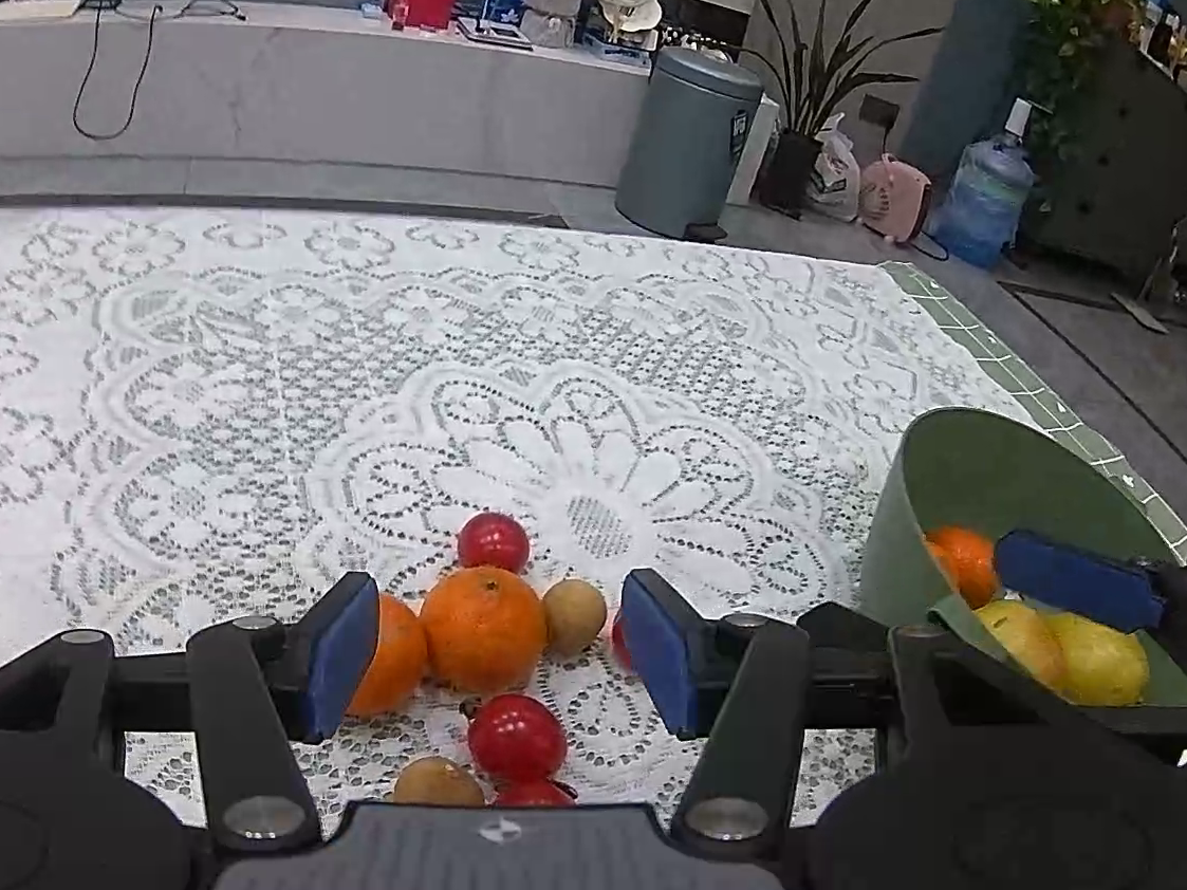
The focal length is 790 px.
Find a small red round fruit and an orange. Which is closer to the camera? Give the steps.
Small red round fruit: at (515, 737), depth: about 23.1 cm
Orange: at (485, 622), depth: about 25.6 cm
Depths: 23.1 < 25.6
Answer: small red round fruit
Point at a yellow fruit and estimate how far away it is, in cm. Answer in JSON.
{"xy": [1108, 670], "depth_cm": 25.2}
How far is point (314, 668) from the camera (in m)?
0.101
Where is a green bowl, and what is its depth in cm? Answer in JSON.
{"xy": [990, 475], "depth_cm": 36.0}
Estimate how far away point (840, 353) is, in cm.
54.6
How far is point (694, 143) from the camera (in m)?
1.617
